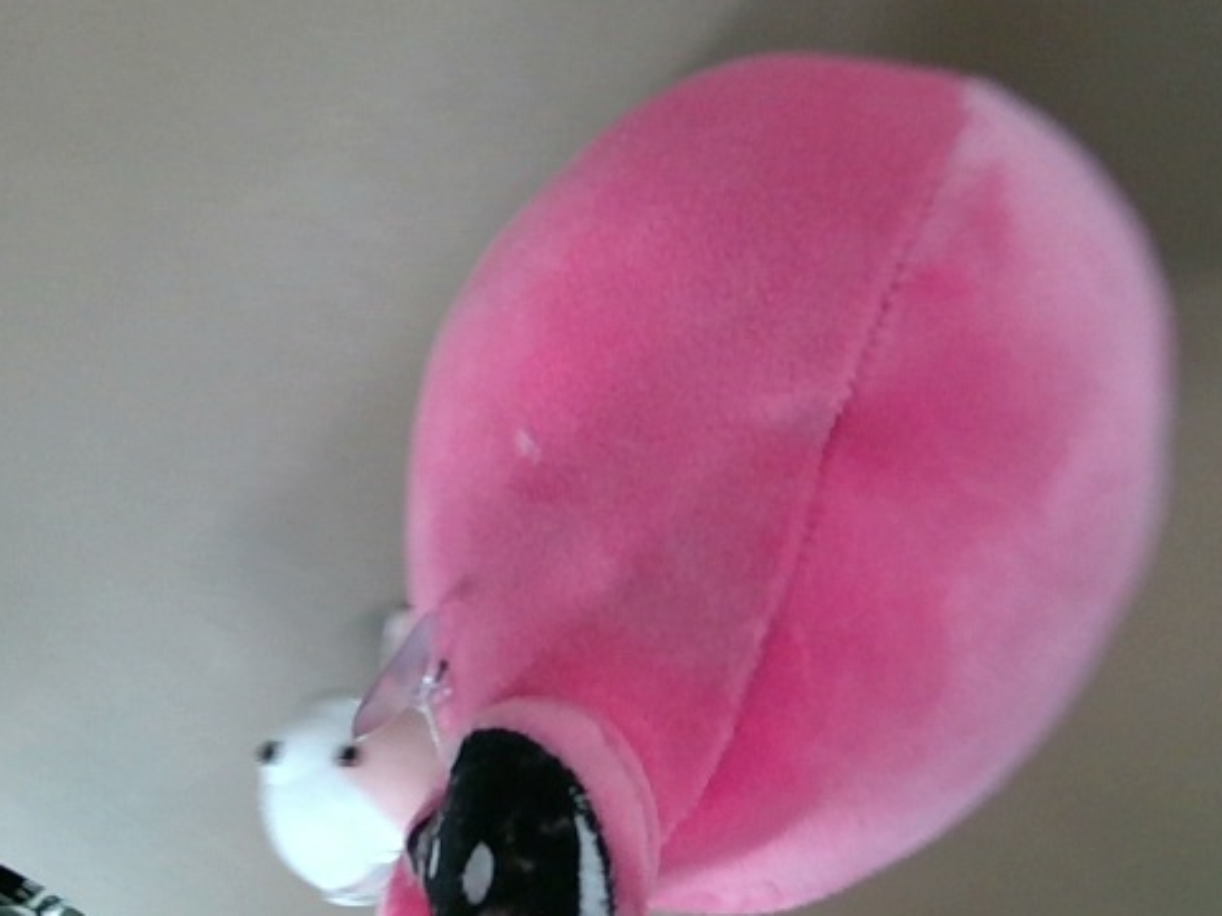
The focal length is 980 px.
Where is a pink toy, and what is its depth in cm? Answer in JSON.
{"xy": [790, 436], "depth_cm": 14.1}
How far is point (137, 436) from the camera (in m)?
0.56
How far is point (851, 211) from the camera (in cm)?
14.5
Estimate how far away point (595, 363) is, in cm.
14.8
